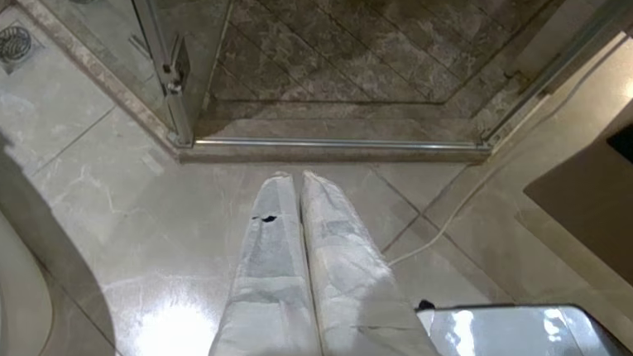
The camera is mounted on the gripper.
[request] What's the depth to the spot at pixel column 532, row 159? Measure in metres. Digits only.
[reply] 1.174
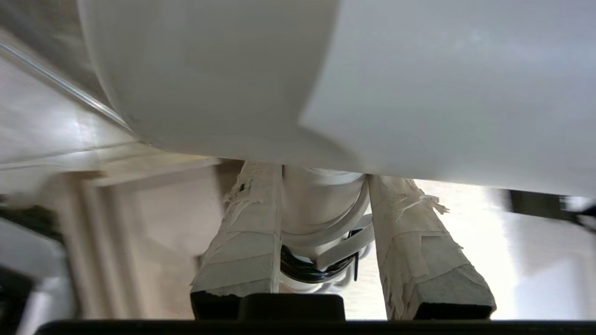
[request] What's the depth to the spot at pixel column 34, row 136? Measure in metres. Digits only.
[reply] 0.921
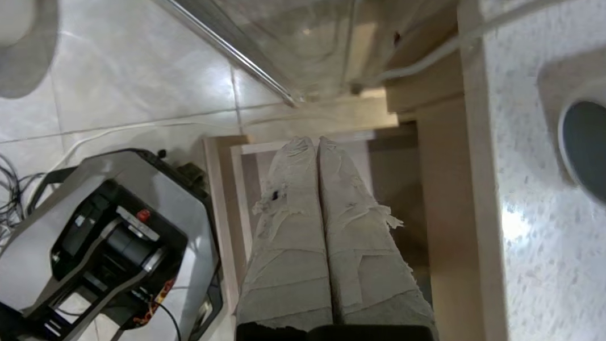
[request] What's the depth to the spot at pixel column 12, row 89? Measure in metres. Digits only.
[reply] 1.176
